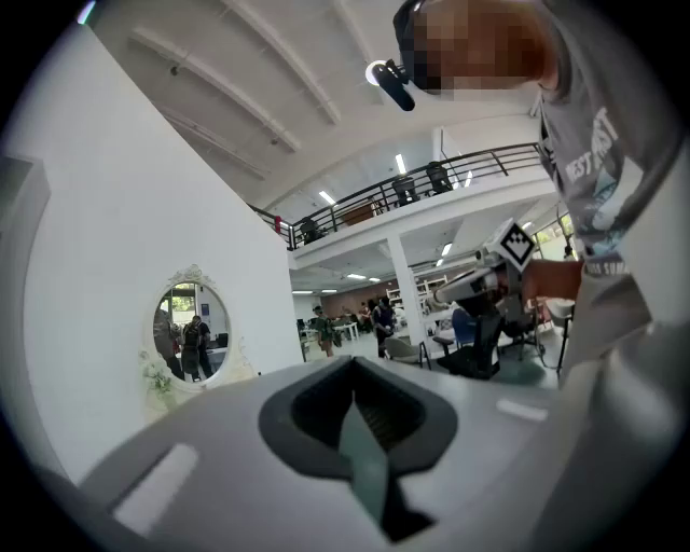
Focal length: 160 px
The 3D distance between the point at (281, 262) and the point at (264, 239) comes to 29 cm.
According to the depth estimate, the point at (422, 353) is 191 cm from the camera.
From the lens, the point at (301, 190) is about 540 cm away.
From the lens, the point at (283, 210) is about 620 cm away.
